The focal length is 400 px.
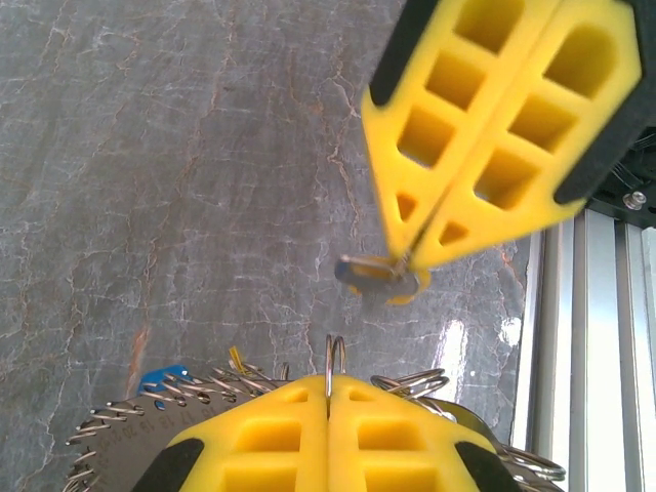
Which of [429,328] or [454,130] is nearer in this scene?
[454,130]

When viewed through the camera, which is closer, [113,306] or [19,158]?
[113,306]

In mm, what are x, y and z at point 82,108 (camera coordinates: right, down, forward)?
(-155, -90, 258)

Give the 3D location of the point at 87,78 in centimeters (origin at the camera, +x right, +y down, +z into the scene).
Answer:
(-15.9, -11.4, 27.0)

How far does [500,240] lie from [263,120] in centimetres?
22.3

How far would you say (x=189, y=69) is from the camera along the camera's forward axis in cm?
28.9

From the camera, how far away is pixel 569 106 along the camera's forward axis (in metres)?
0.075

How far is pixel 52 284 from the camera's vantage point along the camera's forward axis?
7.99 inches

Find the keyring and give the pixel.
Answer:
[114, 450]

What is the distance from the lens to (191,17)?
316 millimetres

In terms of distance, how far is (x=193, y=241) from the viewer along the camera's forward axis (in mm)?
226

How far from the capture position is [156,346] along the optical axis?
197mm

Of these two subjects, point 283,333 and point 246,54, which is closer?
point 283,333

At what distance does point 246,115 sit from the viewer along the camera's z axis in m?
0.277

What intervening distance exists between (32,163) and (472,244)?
0.835 feet

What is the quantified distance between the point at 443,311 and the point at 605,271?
12.2 centimetres

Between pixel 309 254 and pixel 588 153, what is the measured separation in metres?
0.169

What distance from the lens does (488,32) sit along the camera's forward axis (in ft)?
0.269
